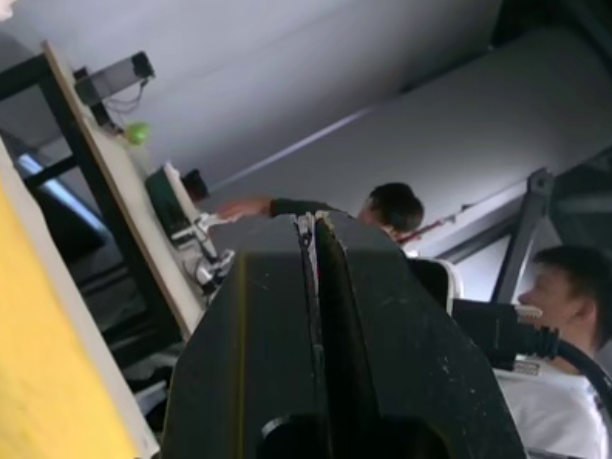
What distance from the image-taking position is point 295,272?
0.243 feet

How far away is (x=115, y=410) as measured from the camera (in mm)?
580

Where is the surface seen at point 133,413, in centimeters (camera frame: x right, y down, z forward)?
(-18.2, 19.3, 64.0)

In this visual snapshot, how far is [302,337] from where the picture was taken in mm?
66

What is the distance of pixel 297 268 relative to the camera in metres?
0.075

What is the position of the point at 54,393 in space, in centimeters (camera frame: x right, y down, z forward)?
(-18.9, 12.3, 45.1)

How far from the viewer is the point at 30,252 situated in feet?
1.803

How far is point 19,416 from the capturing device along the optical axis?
0.378m

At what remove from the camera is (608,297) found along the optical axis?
1.161 m

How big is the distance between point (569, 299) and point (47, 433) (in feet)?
3.311

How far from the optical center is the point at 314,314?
6.9 centimetres

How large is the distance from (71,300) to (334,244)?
583 millimetres

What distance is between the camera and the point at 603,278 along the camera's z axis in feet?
3.819

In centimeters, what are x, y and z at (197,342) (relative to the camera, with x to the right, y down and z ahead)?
(-1.2, 1.2, 6.7)

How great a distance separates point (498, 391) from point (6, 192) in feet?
1.925

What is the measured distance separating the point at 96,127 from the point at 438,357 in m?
1.426
